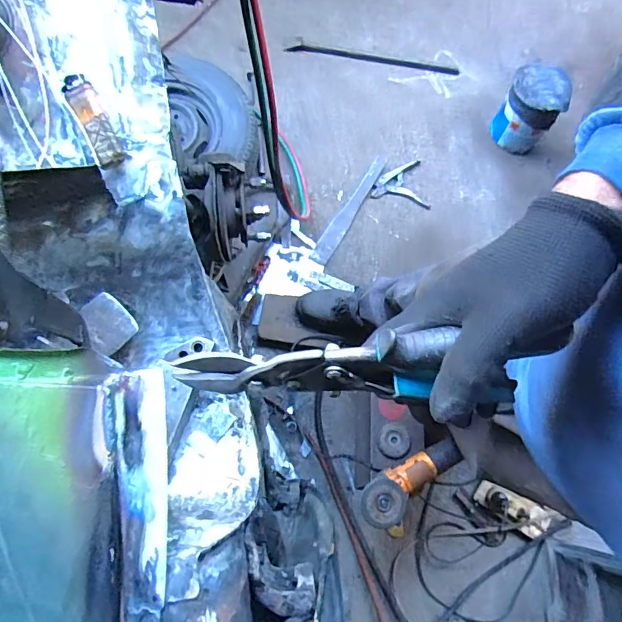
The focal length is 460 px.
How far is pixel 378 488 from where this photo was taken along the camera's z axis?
0.936 meters

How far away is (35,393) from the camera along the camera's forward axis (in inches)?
10.22

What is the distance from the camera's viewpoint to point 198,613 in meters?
0.271

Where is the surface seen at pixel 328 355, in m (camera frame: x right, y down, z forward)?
(0.011, 0.028, 0.283)

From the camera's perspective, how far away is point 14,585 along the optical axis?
0.236 metres

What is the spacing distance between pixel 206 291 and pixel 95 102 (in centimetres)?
18.1

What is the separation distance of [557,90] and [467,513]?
4.281 ft

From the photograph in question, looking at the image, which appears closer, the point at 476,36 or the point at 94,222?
the point at 94,222

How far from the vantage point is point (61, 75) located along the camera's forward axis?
1.264 feet

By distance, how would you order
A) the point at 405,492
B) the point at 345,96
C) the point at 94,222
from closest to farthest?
the point at 94,222, the point at 405,492, the point at 345,96

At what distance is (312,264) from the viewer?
4.656 feet

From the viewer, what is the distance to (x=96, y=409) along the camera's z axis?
10.34 inches

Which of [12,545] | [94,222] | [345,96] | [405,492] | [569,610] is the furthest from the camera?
[345,96]

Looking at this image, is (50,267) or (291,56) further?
(291,56)

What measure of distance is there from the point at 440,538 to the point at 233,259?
3.123 feet

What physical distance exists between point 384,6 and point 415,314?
1.866m

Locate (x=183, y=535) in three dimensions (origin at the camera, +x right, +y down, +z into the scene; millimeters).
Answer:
(-84, 149, 304)

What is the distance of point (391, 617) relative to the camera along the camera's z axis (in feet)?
3.902

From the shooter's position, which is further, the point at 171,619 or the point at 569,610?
the point at 569,610

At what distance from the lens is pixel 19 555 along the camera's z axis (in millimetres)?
240

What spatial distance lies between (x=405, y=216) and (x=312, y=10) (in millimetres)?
871

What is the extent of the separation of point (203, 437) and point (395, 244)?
116.7cm

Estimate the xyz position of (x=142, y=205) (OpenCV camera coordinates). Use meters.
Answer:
(-0.144, -0.090, 0.392)
